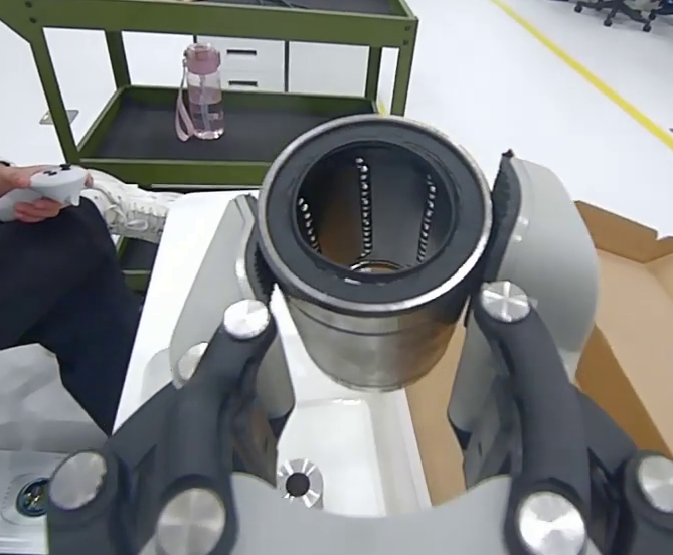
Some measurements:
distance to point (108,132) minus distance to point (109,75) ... -997mm.
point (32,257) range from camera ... 602mm.
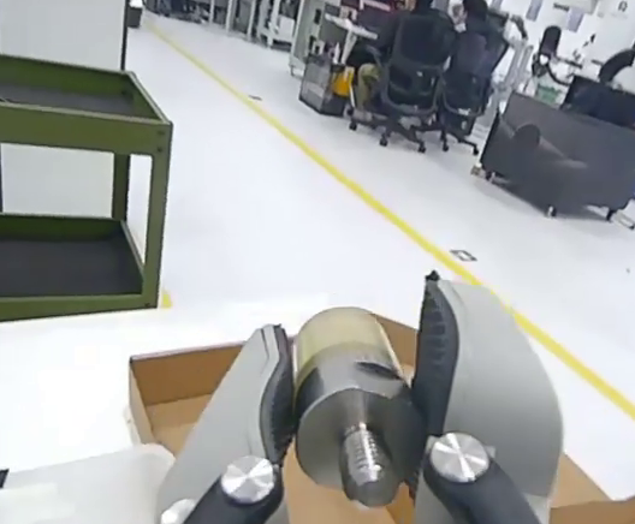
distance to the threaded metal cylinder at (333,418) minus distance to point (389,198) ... -2966mm.
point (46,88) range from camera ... 1131mm.
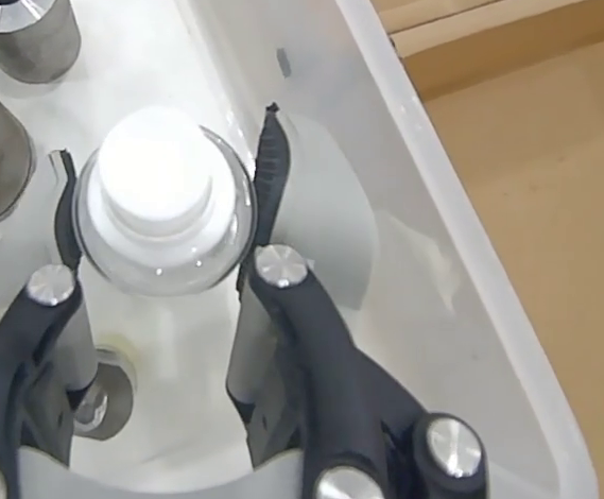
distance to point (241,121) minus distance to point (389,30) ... 54mm.
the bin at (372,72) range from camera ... 121mm.
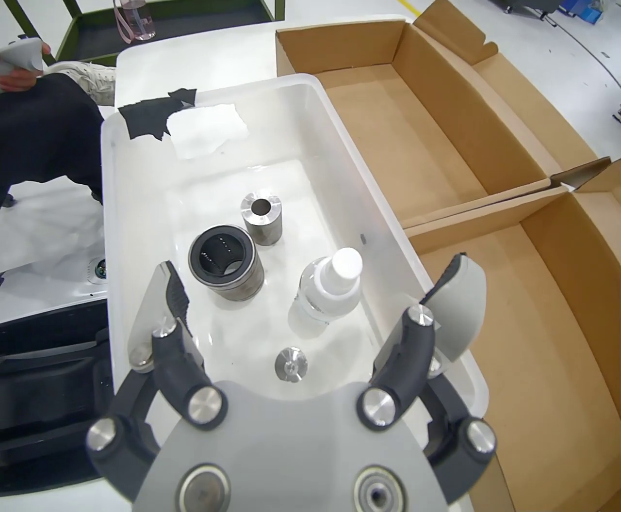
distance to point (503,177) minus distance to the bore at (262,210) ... 45mm.
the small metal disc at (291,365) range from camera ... 171mm.
